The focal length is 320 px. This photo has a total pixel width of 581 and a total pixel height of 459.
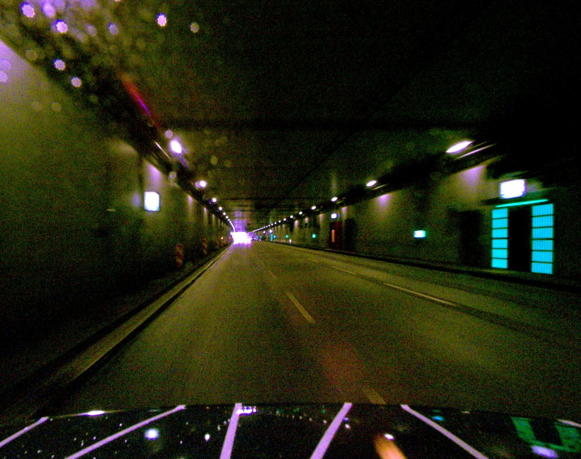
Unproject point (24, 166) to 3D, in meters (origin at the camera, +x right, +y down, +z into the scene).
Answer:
(-4.01, -0.96, 4.34)

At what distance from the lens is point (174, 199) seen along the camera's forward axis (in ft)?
49.2

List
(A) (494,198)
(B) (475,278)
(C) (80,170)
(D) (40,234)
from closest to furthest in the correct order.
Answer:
1. (D) (40,234)
2. (C) (80,170)
3. (B) (475,278)
4. (A) (494,198)

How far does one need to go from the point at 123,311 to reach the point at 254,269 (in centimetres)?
974

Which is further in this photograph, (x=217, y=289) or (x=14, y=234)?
(x=217, y=289)

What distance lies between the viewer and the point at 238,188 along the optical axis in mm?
23360

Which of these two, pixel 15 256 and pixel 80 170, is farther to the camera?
pixel 80 170

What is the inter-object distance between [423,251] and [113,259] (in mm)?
15052

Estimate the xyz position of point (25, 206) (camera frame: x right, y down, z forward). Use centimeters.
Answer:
(-402, -36, 435)

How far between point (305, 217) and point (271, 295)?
3974 centimetres

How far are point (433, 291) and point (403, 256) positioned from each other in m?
10.7

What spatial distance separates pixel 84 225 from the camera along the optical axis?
6108 millimetres

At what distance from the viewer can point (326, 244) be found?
37.0m

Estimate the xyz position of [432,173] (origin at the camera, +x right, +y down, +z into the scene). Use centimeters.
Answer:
(669, -266, 1709)

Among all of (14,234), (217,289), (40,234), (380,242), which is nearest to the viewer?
(14,234)

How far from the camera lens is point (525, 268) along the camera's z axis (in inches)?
492

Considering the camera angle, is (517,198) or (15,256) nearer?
(15,256)

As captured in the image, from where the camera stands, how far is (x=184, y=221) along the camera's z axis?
1757 centimetres

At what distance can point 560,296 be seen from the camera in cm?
860

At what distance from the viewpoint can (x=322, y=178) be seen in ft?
67.9

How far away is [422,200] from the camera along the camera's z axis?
17990 millimetres

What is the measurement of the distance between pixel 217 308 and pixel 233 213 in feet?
136

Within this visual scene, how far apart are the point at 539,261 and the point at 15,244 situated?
14.1 metres
